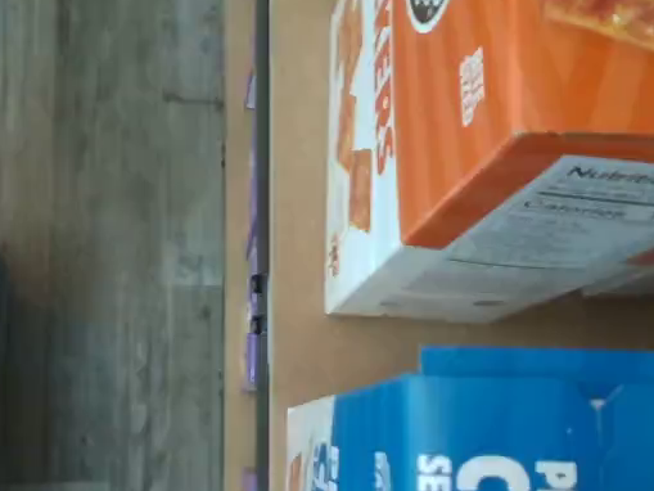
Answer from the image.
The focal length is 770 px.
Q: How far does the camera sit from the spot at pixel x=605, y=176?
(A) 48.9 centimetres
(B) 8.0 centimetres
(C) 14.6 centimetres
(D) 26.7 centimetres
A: C
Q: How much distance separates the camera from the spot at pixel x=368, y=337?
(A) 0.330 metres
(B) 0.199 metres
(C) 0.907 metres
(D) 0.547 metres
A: A
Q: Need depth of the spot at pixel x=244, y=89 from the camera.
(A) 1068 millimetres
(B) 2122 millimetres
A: A
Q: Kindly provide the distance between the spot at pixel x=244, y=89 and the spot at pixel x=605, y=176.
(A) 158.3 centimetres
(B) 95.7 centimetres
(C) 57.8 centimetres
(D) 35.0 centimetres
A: B
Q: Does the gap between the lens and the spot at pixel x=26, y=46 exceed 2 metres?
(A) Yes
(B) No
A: B
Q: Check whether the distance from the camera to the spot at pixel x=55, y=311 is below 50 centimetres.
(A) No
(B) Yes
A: A
